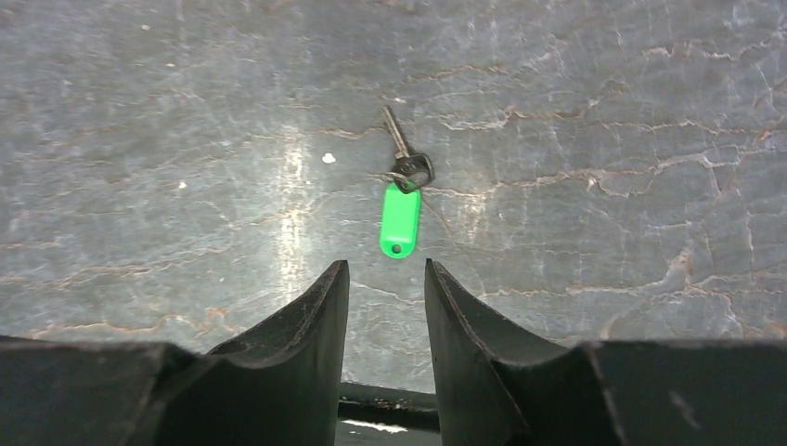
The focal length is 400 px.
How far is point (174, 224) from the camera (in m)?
0.263
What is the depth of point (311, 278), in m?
0.262
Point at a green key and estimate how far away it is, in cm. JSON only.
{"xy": [400, 203], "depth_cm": 24.5}
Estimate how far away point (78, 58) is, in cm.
24.7
